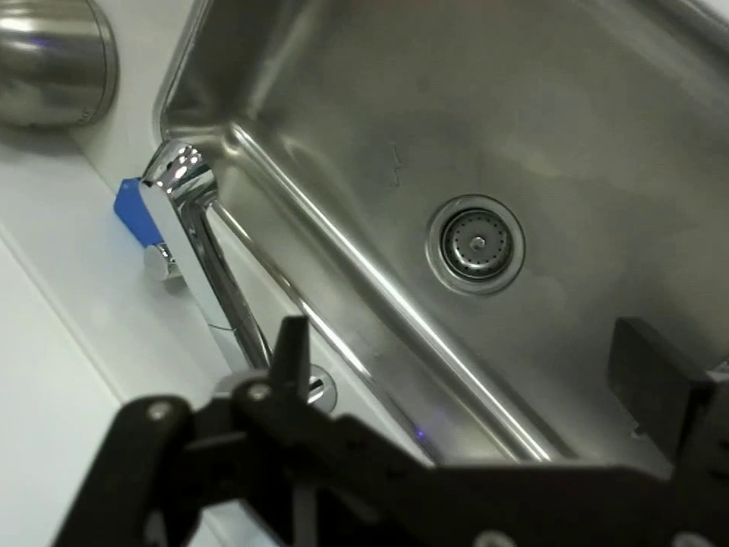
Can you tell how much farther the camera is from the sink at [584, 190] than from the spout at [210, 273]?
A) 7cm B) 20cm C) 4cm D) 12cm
D)
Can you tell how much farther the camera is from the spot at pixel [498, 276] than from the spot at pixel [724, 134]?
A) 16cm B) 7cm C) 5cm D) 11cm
A)
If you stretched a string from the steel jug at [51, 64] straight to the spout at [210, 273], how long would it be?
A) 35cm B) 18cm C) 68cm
A)
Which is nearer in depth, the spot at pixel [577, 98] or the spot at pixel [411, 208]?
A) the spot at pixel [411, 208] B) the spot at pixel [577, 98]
B)
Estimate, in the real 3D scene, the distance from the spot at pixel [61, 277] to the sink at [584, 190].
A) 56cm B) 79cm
A)
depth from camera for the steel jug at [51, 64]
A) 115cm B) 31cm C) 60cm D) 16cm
C)
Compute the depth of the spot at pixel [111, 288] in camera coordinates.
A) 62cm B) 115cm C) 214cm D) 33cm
A)
